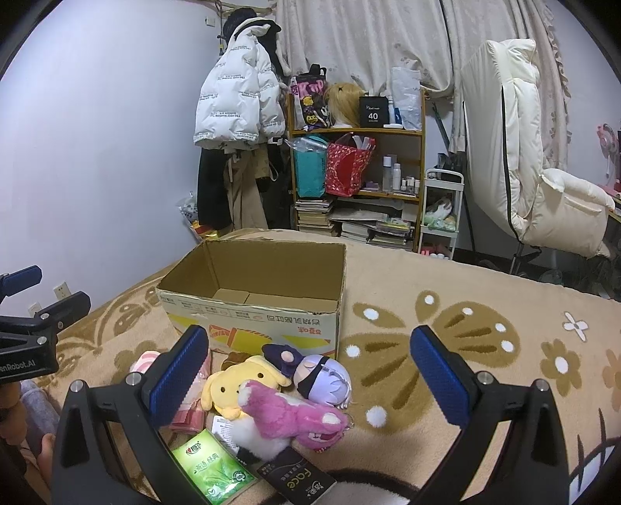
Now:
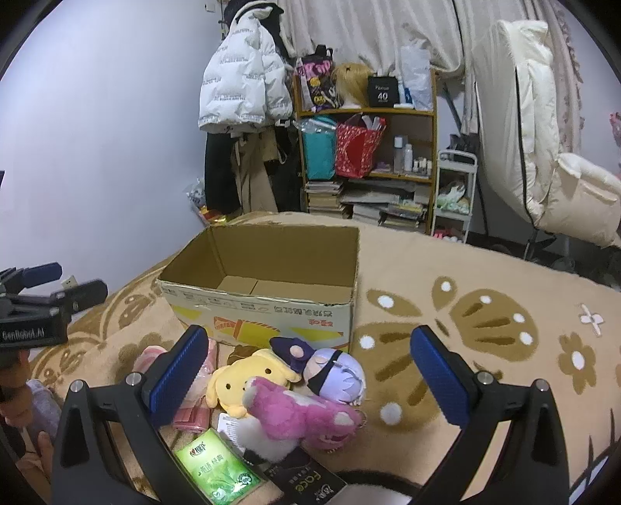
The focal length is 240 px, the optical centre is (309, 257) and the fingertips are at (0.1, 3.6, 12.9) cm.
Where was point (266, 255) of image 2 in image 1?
[258, 269]
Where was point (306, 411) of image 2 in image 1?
[297, 411]
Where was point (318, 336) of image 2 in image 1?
[307, 343]
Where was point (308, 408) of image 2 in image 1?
[299, 407]
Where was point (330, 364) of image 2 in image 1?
[318, 368]
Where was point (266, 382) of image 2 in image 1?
[259, 384]
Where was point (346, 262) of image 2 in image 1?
[334, 276]
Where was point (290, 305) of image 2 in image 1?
[282, 314]
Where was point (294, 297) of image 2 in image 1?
[285, 306]
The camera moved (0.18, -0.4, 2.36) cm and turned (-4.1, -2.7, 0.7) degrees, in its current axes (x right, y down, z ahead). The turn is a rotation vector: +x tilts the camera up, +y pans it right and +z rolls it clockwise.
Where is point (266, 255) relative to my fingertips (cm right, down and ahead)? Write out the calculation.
In image 1: (258, 269)
Lens distortion: small
Without the rotation = (258, 269) rotated by (4.1, 2.7, -0.7) degrees = (270, 252)
Shift in x = 270 - 266 = 4 px, too small to triangulate
Estimated depth ≈ 37.9 cm
Right of the camera = (x - centre x) × depth / focal length = (266 - 309) × 37.9 / 240 = -6.8 cm
Down from the camera = (y - centre y) × depth / focal length = (255 - 257) × 37.9 / 240 = -0.3 cm
From the fingertips = (right, down, depth) - fingertips = (-6.8, -0.3, 37.9) - (0.1, 3.6, 12.9) = (-6.9, -3.9, 25.0) cm
Between the fingers? no
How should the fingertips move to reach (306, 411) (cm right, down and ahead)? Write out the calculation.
In image 1: (297, 411)
Lens distortion: significant, but it mostly cancels in the depth
Without the rotation = (297, 411) rotated by (4.1, 2.7, -0.7) degrees = (310, 388)
Shift in y = 388 - 411 = -23 px
Pixels from centre = 388 - 257 = 131 px
Depth = (focal length × move down - pixels from centre × move ahead) / shift = (240 × (-0.4) - 131 × 2.36) / (-23) = (-96 - 309.16) / (-23) = -405.16 / (-23) = 17.6 cm
Right of the camera ≈ -0.3 cm
Down from the camera ≈ 13.3 cm
From the fingertips = (right, down, depth) - fingertips = (-0.3, 13.3, 17.6) - (0.1, 3.6, 12.9) = (-0.4, 9.7, 4.7) cm
Between the fingers? no
